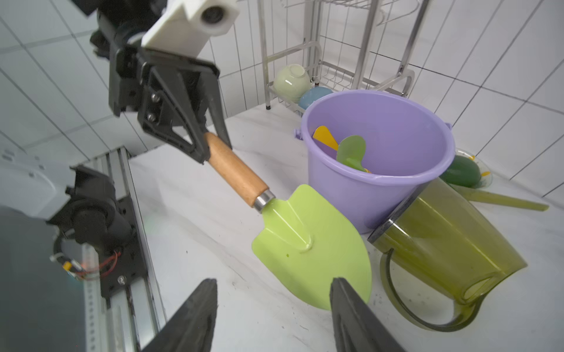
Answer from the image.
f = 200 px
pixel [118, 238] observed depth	360 millimeters
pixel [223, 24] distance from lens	155 millimeters
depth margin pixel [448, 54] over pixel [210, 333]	384 millimeters
